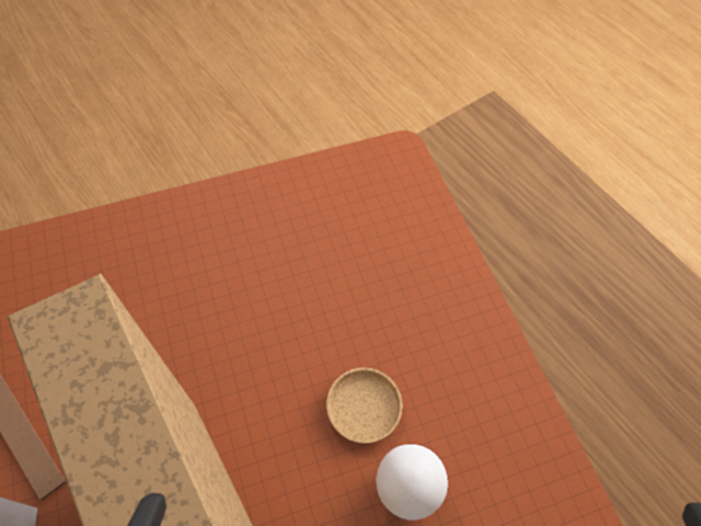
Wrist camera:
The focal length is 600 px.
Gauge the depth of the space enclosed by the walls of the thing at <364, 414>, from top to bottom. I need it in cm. 0.6 cm
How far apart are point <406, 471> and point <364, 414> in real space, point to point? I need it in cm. 6.3 cm
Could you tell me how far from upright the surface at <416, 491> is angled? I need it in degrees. 66 degrees
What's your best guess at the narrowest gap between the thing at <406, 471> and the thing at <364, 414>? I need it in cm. 1.4 cm
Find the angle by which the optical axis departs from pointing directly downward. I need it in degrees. 29 degrees
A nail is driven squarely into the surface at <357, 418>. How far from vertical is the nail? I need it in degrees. 0 degrees
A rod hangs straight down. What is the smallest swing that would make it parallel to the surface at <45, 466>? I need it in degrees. 89 degrees
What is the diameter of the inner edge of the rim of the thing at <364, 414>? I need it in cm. 4.7 cm
